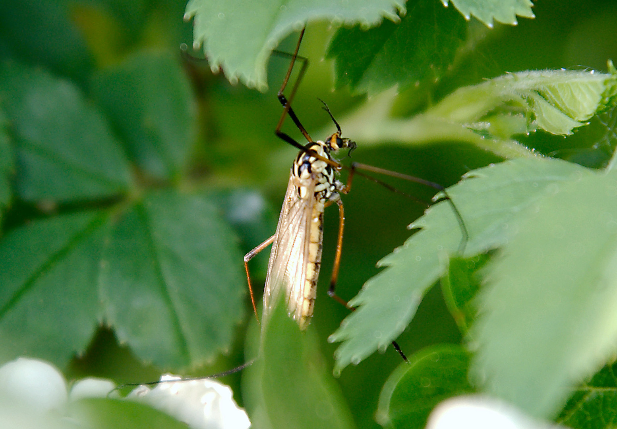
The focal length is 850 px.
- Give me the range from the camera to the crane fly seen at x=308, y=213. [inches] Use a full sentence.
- The distance between the lens and the crane fly seen at x=308, y=213 is 3.3 in.
